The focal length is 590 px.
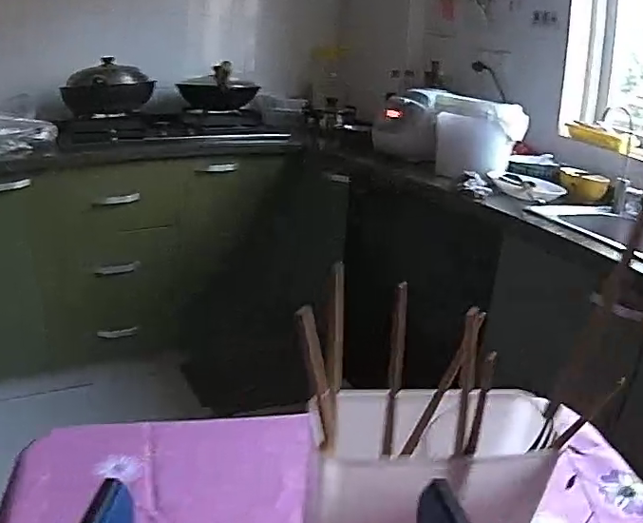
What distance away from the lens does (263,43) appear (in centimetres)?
232.4

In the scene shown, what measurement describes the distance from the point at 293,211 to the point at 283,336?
0.484 metres

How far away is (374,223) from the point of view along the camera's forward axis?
165.8 centimetres

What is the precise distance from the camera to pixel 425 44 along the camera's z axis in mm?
2145

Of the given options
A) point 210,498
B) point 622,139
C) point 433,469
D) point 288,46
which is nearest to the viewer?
point 433,469

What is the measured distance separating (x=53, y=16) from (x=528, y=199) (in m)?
1.726

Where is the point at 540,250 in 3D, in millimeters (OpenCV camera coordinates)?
(450, -32, 1144)

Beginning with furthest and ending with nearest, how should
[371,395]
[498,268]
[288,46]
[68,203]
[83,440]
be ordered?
[288,46]
[68,203]
[498,268]
[83,440]
[371,395]

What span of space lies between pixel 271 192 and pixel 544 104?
0.949 m

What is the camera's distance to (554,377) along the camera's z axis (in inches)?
44.72

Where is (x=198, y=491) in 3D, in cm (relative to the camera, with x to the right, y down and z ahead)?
(-10.4, 19.2, 45.9)

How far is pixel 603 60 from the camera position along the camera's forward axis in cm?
165.7

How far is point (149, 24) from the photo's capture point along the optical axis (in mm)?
2062

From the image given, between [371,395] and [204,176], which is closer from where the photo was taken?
[371,395]

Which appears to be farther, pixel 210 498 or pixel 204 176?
pixel 204 176

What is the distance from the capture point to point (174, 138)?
1783 millimetres

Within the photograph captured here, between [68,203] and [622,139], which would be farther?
[68,203]

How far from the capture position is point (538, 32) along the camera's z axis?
172.1cm

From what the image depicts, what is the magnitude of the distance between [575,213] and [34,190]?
57.71 inches

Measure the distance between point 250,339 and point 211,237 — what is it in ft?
1.428

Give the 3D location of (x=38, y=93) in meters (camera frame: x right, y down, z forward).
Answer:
(-1.019, -0.652, 1.921)

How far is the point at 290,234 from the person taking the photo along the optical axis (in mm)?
2026

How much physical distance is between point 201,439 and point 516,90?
1.687 m
